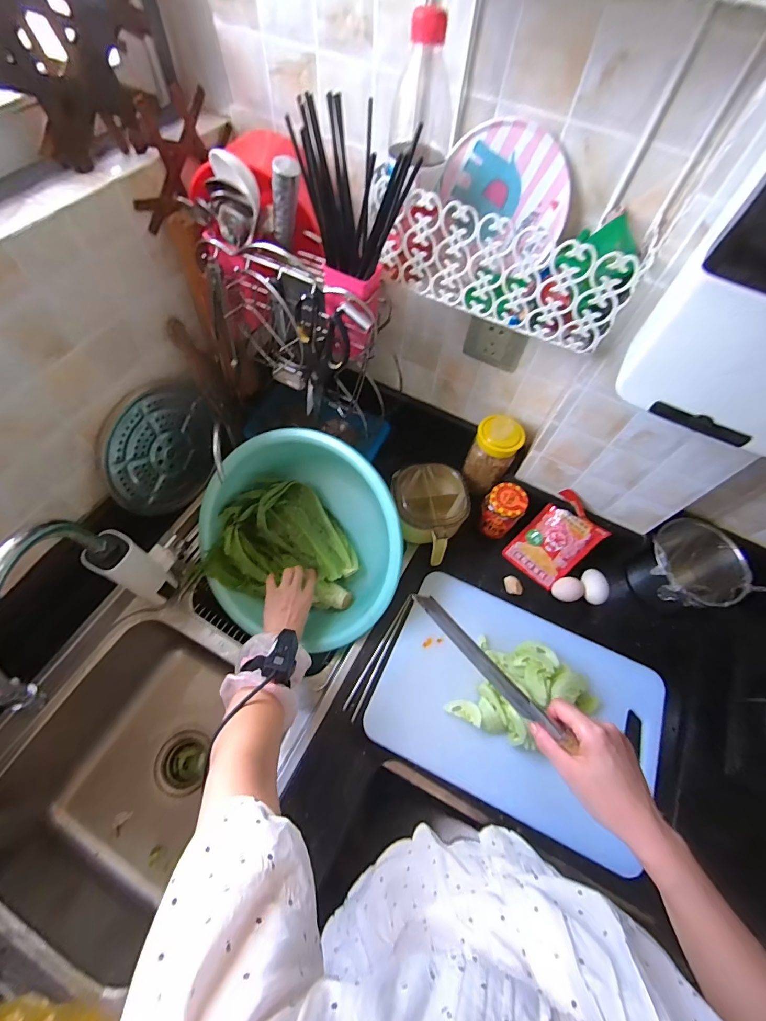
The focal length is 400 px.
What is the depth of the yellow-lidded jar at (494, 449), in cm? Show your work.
Edges: (517, 420), (471, 491)
Real span ≈ 15.8 cm
Apparent span = sqrt((517 - 471)^2 + (491 - 420)^2) = 85 px
Distance = focal length * real span / apparent span = 400 * 15.8 / 85 = 74.4 cm
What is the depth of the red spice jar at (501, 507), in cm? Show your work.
Edges: (522, 487), (481, 532)
Real span ≈ 11.4 cm
Apparent span = sqrt((522 - 481)^2 + (532 - 487)^2) = 61 px
Distance = focal length * real span / apparent span = 400 * 11.4 / 61 = 74.8 cm
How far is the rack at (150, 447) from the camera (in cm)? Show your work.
Edges: (162, 380), (161, 515)
Real span ≈ 23.3 cm
Apparent span = sqrt((162 - 161)^2 + (515 - 380)^2) = 135 px
Distance = focal length * real span / apparent span = 400 * 23.3 / 135 = 69.0 cm
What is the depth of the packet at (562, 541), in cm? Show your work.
Edges: (508, 562), (577, 497)
Real span ≈ 17.7 cm
Apparent span = sqrt((577 - 508)^2 + (562 - 497)^2) = 95 px
Distance = focal length * real span / apparent span = 400 * 17.7 / 95 = 74.5 cm
